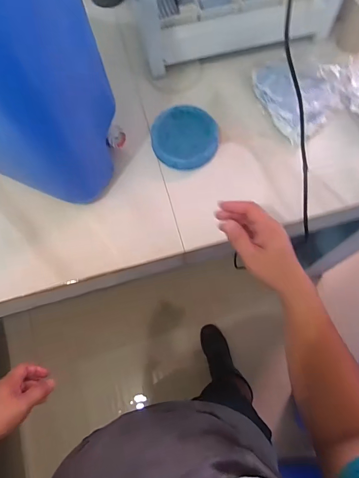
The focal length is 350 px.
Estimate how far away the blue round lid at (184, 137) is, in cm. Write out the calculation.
Edges: (150, 136), (219, 136)
Real size ≈ 12.4 cm
Size in the image = 219 - 150 = 69 px
Depth = focal length × real size / size in the image = 350 × 12.4 / 69 = 62.9 cm
